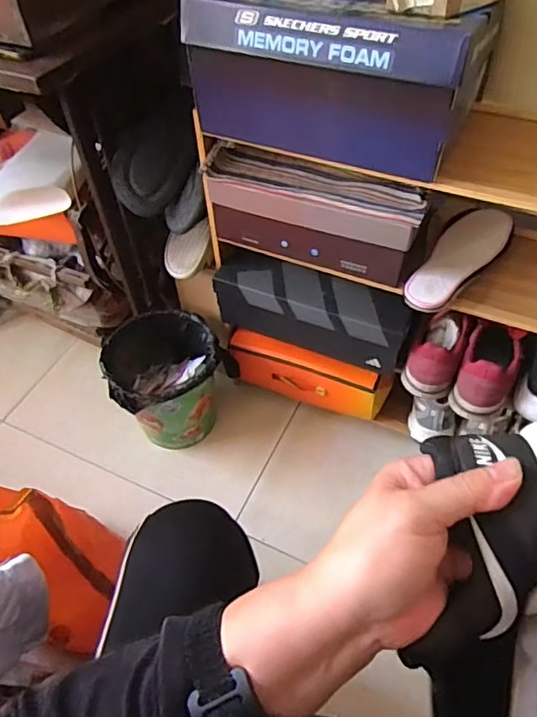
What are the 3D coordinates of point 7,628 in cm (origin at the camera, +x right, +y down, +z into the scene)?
(-27.6, 28.5, 57.5)

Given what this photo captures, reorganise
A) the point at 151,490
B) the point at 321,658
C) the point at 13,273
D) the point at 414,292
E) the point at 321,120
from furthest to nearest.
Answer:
the point at 13,273 > the point at 151,490 > the point at 414,292 > the point at 321,120 > the point at 321,658

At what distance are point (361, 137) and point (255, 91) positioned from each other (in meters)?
0.15

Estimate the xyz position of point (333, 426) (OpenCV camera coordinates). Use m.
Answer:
(0.148, 0.156, 1.239)

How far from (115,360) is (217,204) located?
0.41 meters

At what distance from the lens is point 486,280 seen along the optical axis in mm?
867

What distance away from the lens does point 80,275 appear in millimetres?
1196

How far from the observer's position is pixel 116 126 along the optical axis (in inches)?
34.74

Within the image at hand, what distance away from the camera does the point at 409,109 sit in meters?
0.63

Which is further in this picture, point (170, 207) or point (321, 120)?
point (170, 207)

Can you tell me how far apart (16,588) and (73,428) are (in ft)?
2.17

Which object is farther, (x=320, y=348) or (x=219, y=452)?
(x=219, y=452)

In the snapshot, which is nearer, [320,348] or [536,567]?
[536,567]

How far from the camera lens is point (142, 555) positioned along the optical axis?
54.5 cm

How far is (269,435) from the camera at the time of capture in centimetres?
120.5

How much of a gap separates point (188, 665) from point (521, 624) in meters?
0.18

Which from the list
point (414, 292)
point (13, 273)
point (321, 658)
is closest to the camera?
point (321, 658)

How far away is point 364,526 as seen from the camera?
11.14 inches

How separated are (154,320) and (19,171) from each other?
1.304ft

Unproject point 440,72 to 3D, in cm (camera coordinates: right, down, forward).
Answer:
(18.1, -30.1, 57.4)

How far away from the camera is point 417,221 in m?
0.74

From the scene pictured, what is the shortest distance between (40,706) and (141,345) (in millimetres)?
868

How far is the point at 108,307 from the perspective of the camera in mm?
1257
